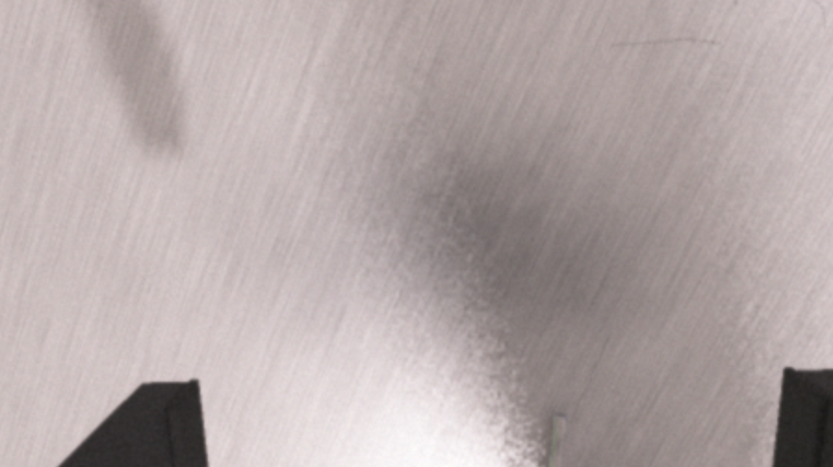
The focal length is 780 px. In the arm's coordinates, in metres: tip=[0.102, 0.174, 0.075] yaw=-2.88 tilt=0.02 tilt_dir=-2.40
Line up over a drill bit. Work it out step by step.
Drill bit: pixel (555, 464)
Where the gripper would land: (468, 331)
Gap right in the image: about 0.022 m
Gap up in the image: about -0.036 m
Image right, in the arm's axes = (cos(yaw), sin(yaw)) = (cos(-2.88), sin(-2.88)) = (-0.966, -0.259)
Image up, in the arm's axes = (-sin(yaw), cos(yaw)) = (0.259, -0.966)
Move = gap right * image right + gap up * image up = 0.022 * (-0.966, -0.259) + (-0.036) * (0.259, -0.966) = (-0.031, 0.029) m
Goal = tip + move = (0.102, 0.174) + (-0.031, 0.029) = (0.071, 0.203) m
Length of the move = sqrt((-0.031)^2 + 0.029^2) = 0.042 m
Lined up before the move (within 0.02 m)? 0.042 >= 0.02, so no
